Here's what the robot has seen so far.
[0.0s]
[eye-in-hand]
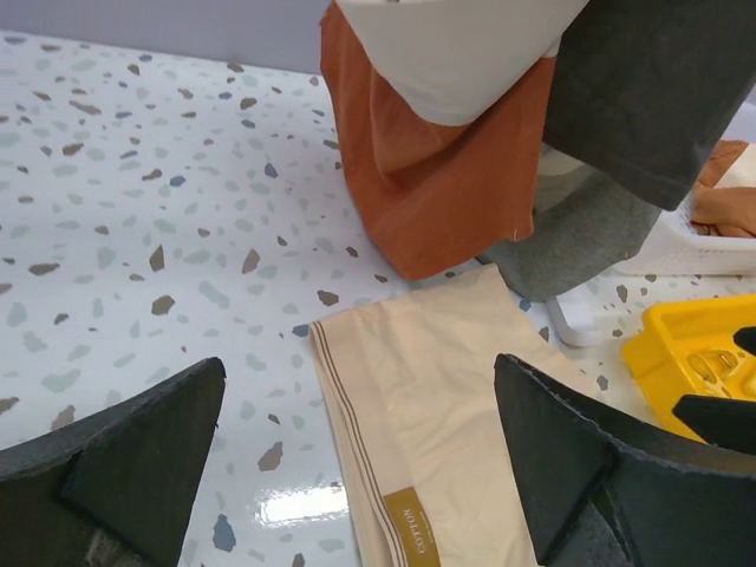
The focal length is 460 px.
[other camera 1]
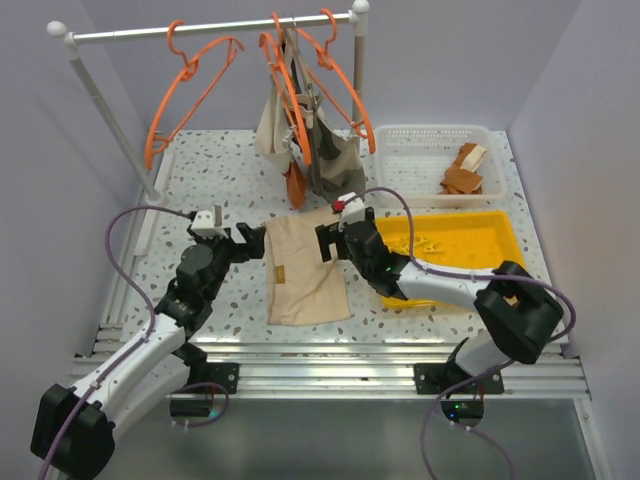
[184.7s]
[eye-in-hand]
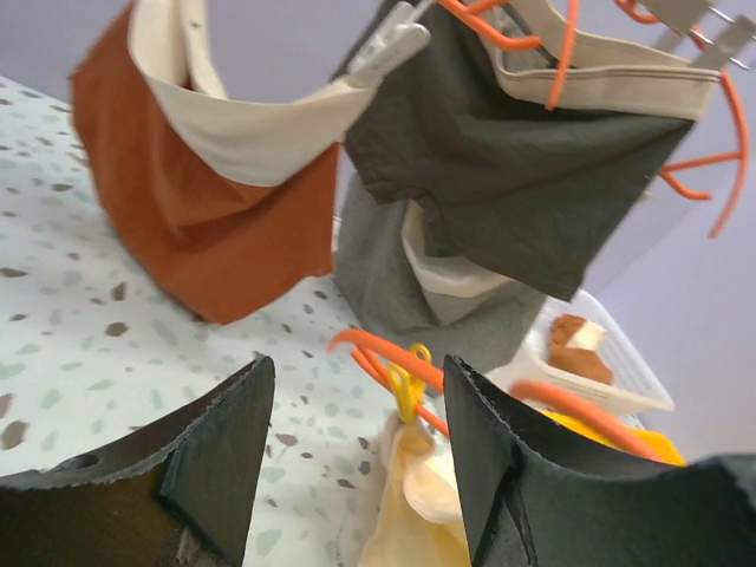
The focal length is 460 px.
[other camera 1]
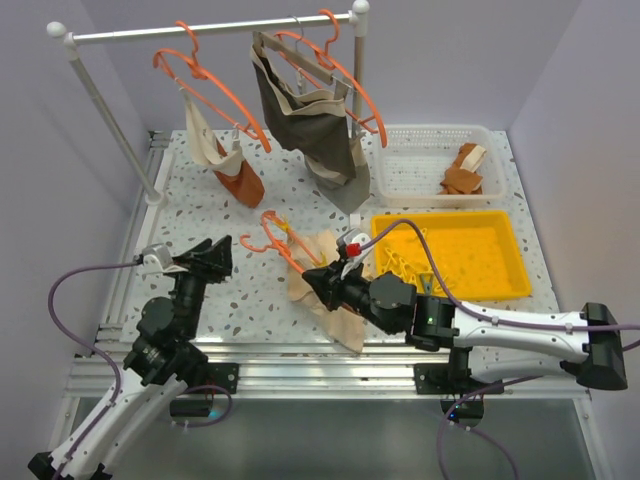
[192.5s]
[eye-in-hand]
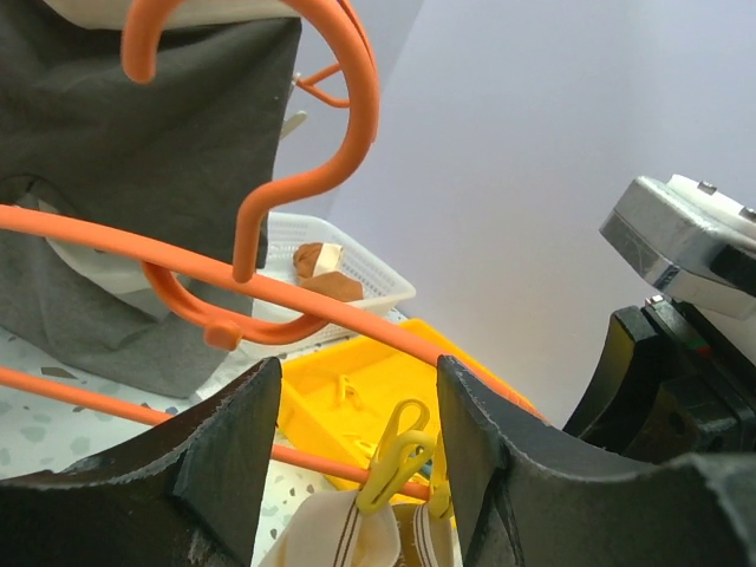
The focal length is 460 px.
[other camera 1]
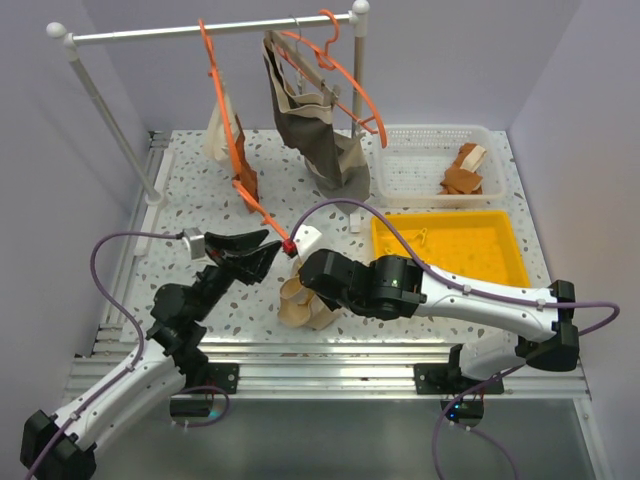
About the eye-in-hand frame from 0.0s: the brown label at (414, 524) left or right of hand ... right
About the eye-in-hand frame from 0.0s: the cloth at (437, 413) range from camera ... 36.4 centimeters
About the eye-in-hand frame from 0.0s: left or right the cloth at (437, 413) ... right
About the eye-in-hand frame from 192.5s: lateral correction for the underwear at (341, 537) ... left
